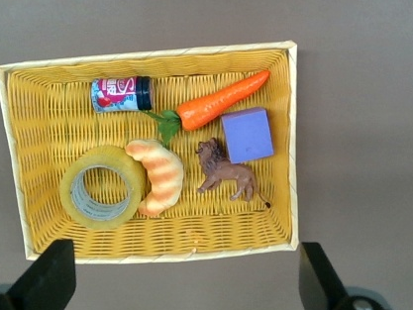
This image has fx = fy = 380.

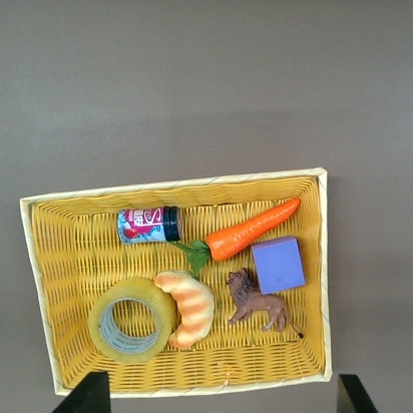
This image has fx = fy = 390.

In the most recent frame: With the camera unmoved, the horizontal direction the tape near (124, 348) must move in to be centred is right.
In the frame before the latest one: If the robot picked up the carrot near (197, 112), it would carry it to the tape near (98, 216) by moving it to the left in the frame.
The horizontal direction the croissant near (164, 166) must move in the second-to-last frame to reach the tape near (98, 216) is left.
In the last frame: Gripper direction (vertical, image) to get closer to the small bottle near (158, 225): up.
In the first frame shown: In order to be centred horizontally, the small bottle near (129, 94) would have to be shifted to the right.
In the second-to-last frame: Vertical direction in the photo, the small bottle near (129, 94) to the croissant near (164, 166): down.
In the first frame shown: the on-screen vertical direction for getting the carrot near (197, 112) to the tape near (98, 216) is down
